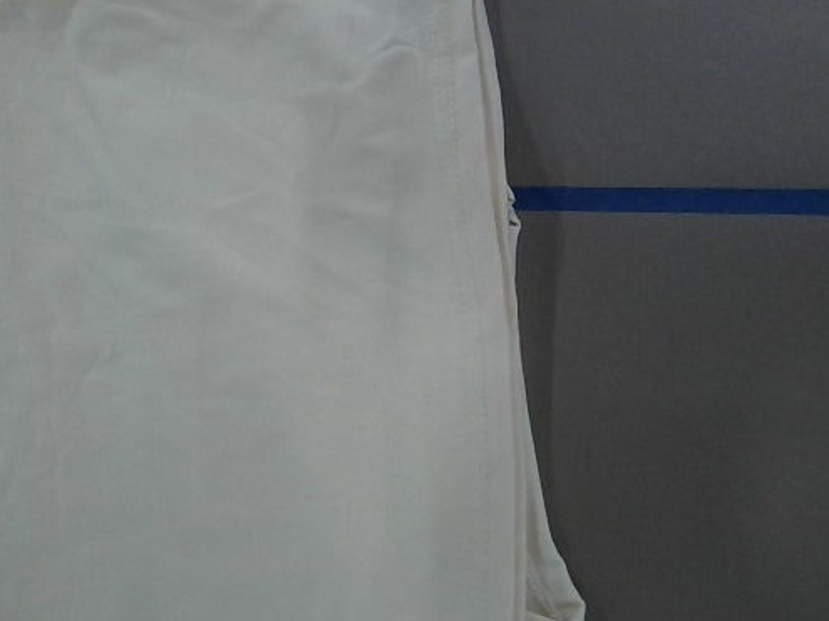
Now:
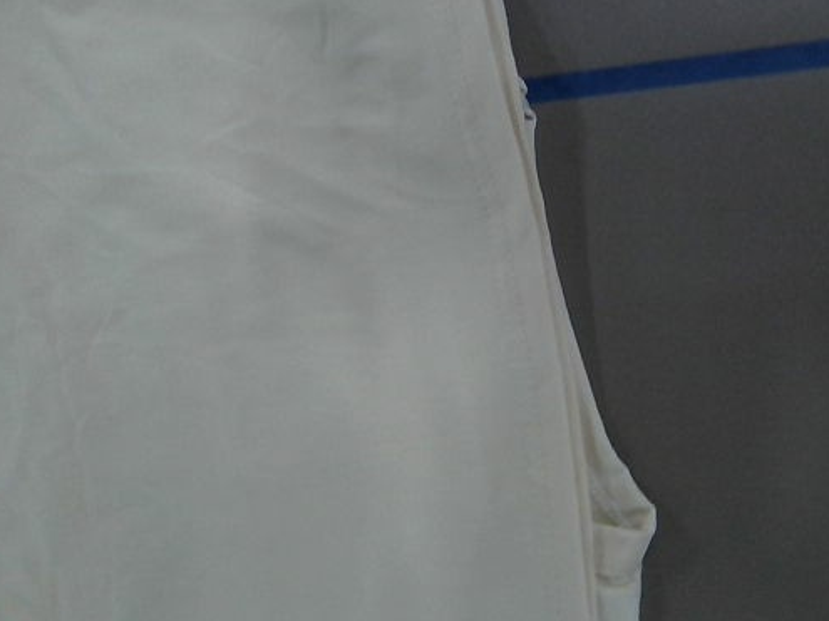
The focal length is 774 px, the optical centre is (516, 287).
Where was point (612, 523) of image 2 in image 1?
[544, 613]
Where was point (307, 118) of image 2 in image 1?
[310, 197]
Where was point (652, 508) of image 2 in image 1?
[582, 603]
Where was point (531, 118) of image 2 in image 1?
[516, 224]
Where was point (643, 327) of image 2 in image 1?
[596, 432]
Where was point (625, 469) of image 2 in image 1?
[564, 564]
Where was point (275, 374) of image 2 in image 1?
[250, 431]
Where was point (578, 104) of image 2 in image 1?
[560, 218]
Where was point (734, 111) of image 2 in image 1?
[701, 244]
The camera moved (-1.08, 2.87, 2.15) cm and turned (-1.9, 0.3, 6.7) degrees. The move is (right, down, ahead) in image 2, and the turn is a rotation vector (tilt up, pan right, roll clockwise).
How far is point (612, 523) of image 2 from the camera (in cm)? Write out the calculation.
In image 1: (544, 613)
Lens distortion: small
Corrected for the turn = (544, 613) rotated by (1.9, -0.3, -6.7) degrees = (575, 578)
Shift in y = 578 − 523 = 55 px
Pixels from centre = 578 − 287 = 291 px
Depth = (focal length × move down − pixels from centre × move ahead) / shift = (774 × 2.87 − 291 × 2.15) / 55 = (2221.38 − 625.65) / 55 = 1595.73 / 55 = 29.0 cm
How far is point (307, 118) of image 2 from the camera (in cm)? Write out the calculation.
In image 1: (310, 197)
Lens distortion: small
Corrected for the turn = (310, 197) rotated by (1.9, -0.3, -6.7) degrees = (294, 196)
Shift in y = 196 − 118 = 78 px
Pixels from centre = 196 − 287 = -91 px
Depth = (focal length × move down − pixels from centre × move ahead) / shift = (774 × 2.87 − (-91) × 2.15) / 78 = (2221.38 − (-195.65)) / 78 = 2417.03 / 78 = 31.0 cm
